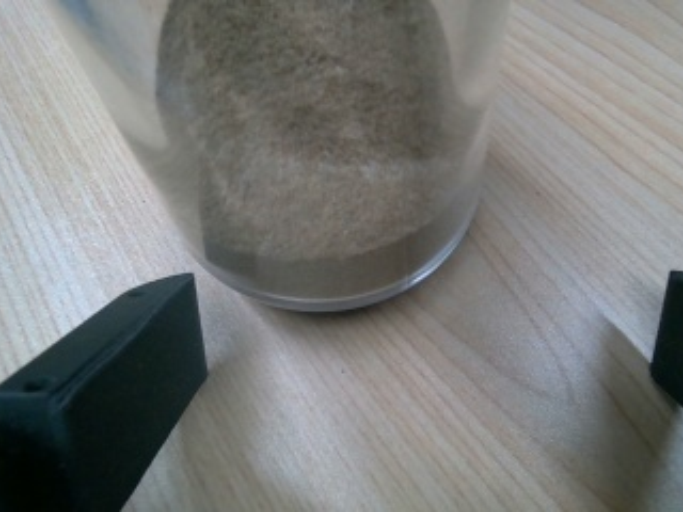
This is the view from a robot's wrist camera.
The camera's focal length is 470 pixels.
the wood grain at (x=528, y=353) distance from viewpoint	4 in
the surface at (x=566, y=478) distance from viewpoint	4 in
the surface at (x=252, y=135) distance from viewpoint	3 in
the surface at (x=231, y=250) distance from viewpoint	4 in
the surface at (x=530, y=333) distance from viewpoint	4 in
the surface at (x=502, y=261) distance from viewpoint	5 in
